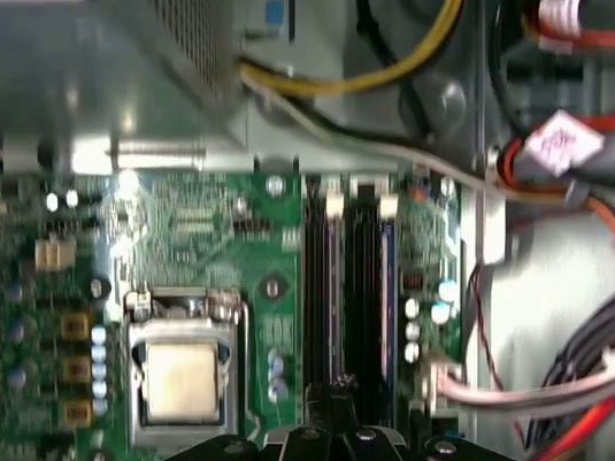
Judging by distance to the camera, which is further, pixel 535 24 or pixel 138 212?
pixel 138 212

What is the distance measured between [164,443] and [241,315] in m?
0.063

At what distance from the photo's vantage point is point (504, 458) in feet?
0.320

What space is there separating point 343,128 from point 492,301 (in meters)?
0.106

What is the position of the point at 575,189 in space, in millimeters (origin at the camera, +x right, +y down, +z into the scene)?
(95, -15, 162)

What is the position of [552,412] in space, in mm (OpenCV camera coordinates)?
(79, 59, 148)

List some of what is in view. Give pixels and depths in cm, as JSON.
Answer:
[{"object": "processor socket", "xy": [182, 383], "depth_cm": 19.0}]

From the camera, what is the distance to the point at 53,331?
0.635ft

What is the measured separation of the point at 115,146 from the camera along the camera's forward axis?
0.603 ft

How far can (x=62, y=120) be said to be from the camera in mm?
125

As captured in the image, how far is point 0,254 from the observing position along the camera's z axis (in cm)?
19.2

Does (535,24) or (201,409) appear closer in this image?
(535,24)

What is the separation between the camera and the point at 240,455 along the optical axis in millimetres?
93

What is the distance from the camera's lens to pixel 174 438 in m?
0.192

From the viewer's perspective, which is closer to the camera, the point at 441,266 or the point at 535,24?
the point at 535,24

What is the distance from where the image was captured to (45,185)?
191 millimetres

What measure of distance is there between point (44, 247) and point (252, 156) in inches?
3.68
